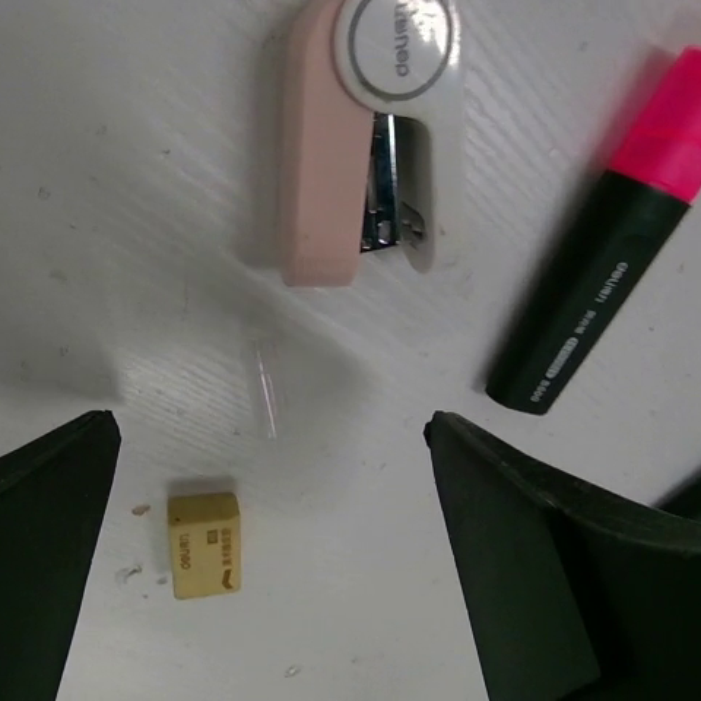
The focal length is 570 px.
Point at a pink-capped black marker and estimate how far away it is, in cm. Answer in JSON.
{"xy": [619, 241], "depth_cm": 15.4}
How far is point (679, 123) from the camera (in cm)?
14.2
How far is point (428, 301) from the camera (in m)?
0.166
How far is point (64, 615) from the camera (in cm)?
11.6
